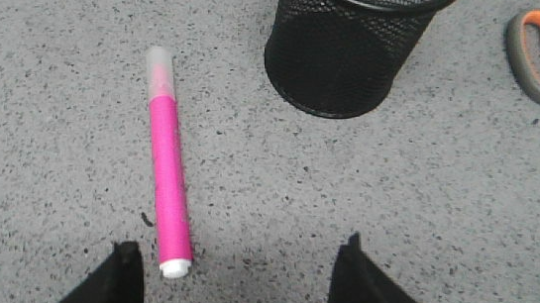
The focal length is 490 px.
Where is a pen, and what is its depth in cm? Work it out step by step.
Pixel: (167, 175)
Endpoints: (153, 163), (181, 161)
Apparent size = √((181 − 153)² + (163 − 161)²) = 28 px
True size ≈ 1.4 cm
Distance from the camera = focal length × true size ÷ apparent size = 490 × 1.4 ÷ 28 = 24.5 cm
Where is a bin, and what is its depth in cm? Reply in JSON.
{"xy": [366, 9], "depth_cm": 20.6}
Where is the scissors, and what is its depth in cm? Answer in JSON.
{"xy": [536, 49], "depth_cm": 32.4}
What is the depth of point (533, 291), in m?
0.250
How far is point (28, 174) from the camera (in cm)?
25.6
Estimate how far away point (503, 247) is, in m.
0.260
